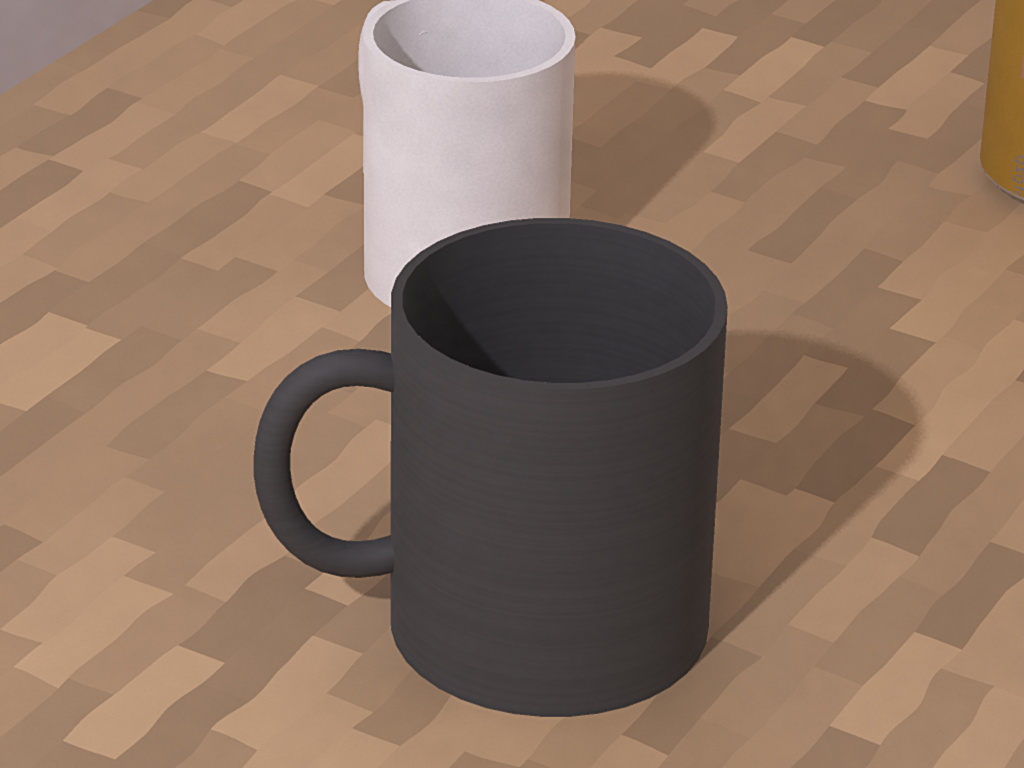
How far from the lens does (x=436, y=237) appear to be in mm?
1093

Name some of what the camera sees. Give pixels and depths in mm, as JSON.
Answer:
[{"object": "mug", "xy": [535, 480], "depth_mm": 898}]

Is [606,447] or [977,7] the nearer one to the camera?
[606,447]

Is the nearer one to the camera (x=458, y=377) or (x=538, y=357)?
(x=458, y=377)

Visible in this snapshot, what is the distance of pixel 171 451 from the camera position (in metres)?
1.043

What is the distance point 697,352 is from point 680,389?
1.0 cm

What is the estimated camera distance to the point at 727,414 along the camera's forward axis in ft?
3.499

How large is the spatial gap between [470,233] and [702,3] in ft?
1.251

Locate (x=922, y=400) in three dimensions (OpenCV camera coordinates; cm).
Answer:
(12.5, 0.5, 107.5)

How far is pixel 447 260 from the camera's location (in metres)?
0.947

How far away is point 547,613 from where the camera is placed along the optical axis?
3.017 ft

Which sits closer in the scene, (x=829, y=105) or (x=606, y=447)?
(x=606, y=447)

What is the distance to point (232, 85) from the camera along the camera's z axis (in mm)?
1244

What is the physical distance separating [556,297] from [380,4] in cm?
20.4

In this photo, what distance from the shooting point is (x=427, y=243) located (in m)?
1.095

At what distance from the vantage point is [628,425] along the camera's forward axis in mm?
893

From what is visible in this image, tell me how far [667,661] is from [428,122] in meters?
0.212

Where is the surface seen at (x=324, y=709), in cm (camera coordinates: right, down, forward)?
(-5.0, 8.7, 93.8)
